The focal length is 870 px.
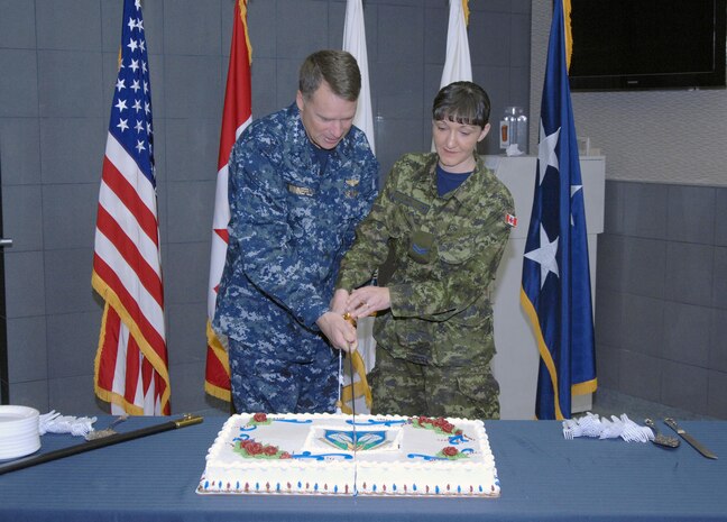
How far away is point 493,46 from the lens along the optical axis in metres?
4.84

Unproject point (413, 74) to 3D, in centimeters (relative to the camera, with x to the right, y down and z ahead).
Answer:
(27, -99, 466)

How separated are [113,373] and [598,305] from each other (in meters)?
2.58

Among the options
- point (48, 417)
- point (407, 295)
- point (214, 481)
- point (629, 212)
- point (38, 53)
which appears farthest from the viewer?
point (629, 212)

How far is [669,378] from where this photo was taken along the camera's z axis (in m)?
4.42

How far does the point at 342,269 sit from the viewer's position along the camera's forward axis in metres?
2.50

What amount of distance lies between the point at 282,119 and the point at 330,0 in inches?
83.9

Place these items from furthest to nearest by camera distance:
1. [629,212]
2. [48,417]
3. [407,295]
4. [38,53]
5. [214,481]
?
[629,212]
[38,53]
[407,295]
[48,417]
[214,481]

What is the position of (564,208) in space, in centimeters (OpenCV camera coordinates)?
(77, -20, 336)

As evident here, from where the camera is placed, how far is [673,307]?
437 cm

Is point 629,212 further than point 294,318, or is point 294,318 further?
point 629,212

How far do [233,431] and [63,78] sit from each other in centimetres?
253

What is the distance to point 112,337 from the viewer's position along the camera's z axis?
364cm

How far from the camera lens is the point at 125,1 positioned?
11.4 ft

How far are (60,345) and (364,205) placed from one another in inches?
81.2

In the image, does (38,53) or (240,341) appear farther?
(38,53)

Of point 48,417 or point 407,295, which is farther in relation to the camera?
point 407,295

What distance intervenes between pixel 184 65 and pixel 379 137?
1086mm

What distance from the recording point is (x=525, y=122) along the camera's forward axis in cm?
485

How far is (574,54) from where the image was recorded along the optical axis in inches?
182

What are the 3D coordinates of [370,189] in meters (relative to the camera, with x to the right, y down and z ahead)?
(0.02, -0.22, 2.63)

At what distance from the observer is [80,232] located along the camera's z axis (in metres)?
4.01

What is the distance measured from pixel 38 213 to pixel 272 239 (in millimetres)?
1948
